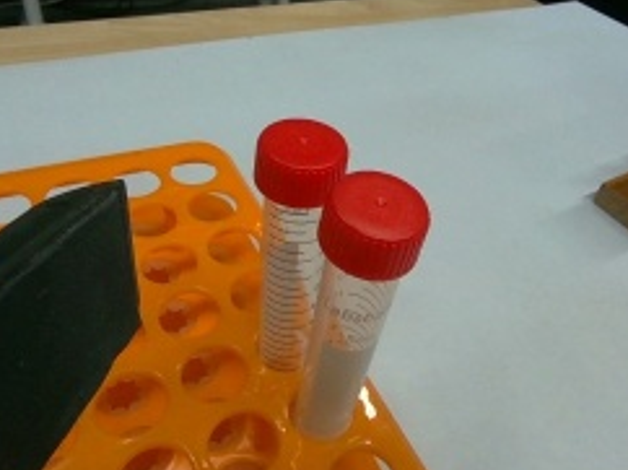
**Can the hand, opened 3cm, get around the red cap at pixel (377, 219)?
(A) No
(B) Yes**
(B) Yes

